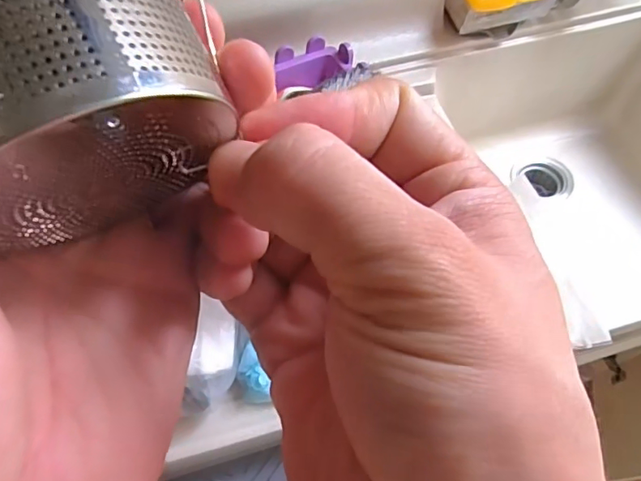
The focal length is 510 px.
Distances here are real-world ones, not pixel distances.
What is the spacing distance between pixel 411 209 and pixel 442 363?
2.9cm

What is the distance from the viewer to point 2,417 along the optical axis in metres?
0.093

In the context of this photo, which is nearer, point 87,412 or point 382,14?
point 87,412

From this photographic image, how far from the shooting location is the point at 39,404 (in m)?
0.106

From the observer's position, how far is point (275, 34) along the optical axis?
0.766m

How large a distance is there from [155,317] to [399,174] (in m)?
0.074

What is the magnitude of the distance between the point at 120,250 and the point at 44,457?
0.056 meters

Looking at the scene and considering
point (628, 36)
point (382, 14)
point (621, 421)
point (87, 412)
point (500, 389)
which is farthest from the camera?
point (621, 421)

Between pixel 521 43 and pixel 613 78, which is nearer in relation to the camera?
pixel 521 43

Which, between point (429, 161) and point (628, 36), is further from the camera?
point (628, 36)

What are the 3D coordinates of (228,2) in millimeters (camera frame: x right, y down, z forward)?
(-127, -327, 739)

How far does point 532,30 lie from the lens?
2.793 feet

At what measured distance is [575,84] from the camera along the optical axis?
100.0 centimetres

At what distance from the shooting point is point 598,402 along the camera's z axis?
1297 millimetres

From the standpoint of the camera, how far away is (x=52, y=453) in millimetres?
102

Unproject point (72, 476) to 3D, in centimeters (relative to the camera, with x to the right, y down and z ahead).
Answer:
(-5.1, 4.9, 10.2)

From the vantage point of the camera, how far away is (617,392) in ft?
4.023

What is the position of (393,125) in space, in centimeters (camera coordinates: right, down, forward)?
(1.9, -3.0, 13.8)

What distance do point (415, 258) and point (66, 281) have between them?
0.093 metres

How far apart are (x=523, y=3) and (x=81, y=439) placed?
83.7cm

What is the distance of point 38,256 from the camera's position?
13.0 centimetres

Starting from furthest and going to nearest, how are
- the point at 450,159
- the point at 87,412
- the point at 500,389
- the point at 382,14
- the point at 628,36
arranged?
the point at 628,36
the point at 382,14
the point at 450,159
the point at 87,412
the point at 500,389

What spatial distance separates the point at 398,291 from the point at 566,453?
0.043 m
